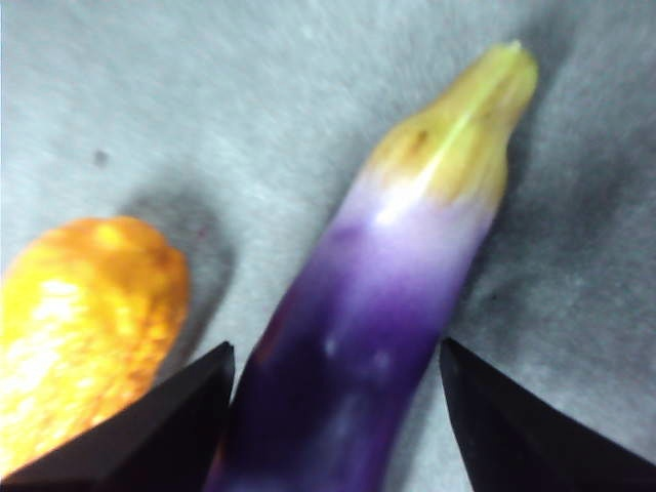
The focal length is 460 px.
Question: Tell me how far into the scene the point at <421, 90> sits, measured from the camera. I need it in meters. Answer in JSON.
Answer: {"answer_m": 0.12}

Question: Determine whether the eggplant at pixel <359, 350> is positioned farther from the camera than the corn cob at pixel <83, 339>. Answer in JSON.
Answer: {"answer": false}

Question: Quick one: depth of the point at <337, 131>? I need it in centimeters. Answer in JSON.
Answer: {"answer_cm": 13}

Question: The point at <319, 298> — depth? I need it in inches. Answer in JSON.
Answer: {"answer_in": 4}

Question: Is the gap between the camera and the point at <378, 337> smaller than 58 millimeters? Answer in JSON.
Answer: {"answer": false}

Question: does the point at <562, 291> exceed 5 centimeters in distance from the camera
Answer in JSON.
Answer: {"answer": true}

